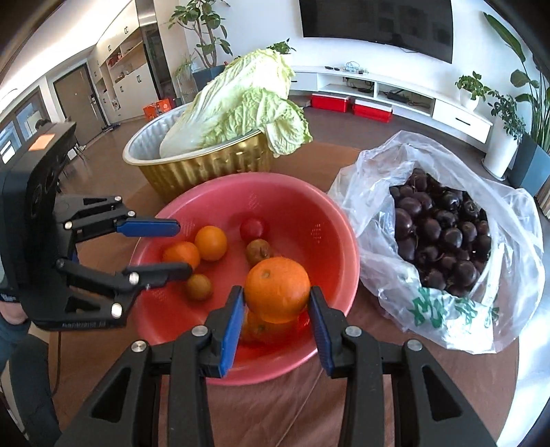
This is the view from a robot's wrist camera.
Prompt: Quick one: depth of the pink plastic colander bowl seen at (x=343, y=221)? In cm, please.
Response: 16.3 centimeters.

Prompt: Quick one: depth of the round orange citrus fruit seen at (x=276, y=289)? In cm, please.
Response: 10.4 centimeters.

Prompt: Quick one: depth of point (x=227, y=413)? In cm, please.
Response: 12.5 centimeters.

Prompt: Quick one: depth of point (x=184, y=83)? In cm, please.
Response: 192.6 centimeters.

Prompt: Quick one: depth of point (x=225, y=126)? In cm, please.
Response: 18.9 centimeters.

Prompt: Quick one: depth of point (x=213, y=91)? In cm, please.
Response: 17.9 centimeters.

